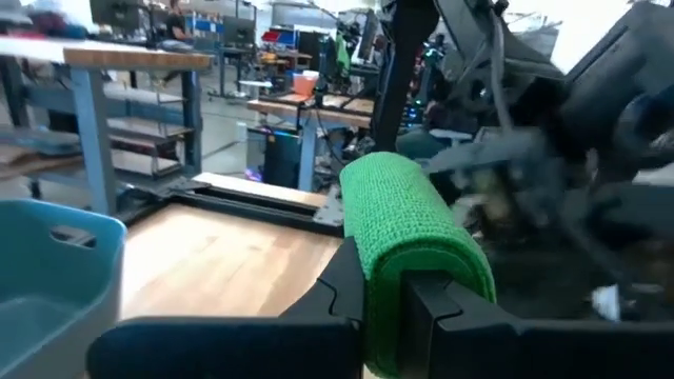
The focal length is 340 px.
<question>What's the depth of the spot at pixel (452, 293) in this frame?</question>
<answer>68 mm</answer>
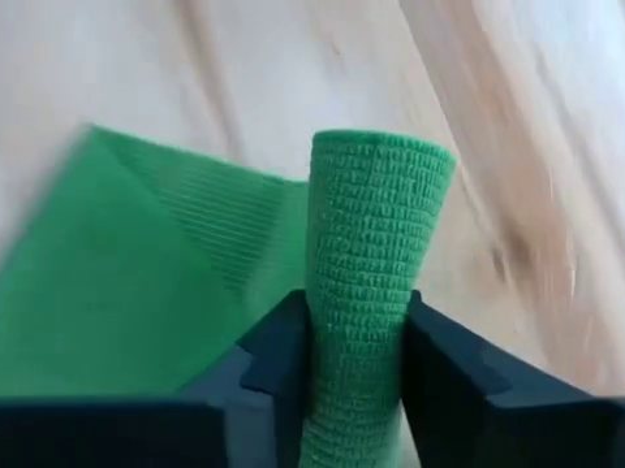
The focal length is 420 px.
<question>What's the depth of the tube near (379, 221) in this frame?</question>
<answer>84 mm</answer>
